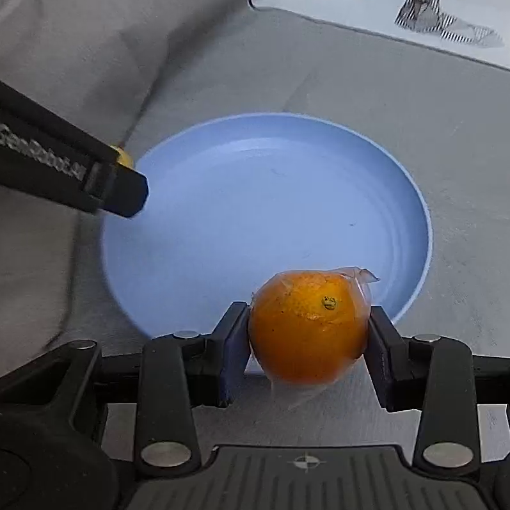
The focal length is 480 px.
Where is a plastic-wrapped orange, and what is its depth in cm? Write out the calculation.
Location: (308, 326)
Edge pixels: (312, 270), (312, 386)
Size in pixels = 386 - 270 = 116 px
Real size: about 3.1 cm
Distance from the camera = focal length * real size / size in pixels = 480 * 3.1 / 116 = 12.8 cm
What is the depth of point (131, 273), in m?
0.26
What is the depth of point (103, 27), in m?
0.29
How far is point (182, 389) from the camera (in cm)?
7.5
